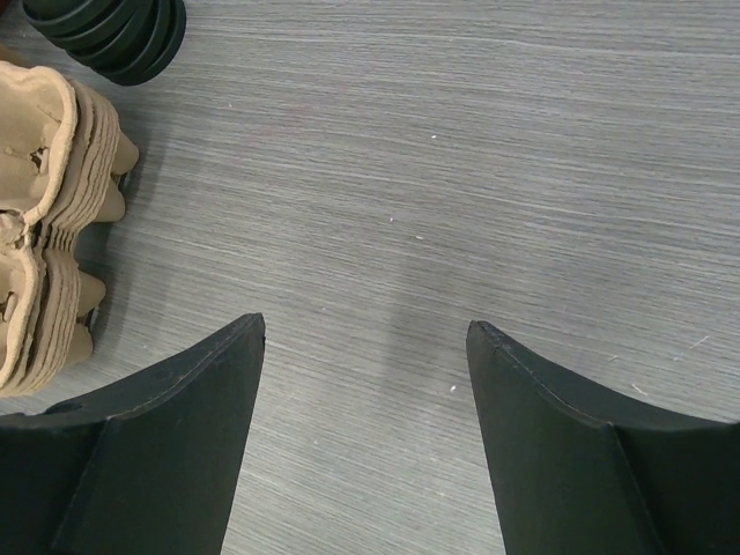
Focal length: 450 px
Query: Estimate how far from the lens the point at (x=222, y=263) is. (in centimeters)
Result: 31.4
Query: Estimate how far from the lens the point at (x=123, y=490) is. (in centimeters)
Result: 6.7
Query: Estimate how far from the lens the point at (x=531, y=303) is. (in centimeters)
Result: 25.3
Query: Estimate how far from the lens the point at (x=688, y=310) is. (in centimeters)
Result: 23.0
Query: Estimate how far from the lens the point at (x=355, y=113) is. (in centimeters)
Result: 29.9
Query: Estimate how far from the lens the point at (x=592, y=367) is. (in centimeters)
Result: 24.0
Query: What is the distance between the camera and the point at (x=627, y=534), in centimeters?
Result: 6.3
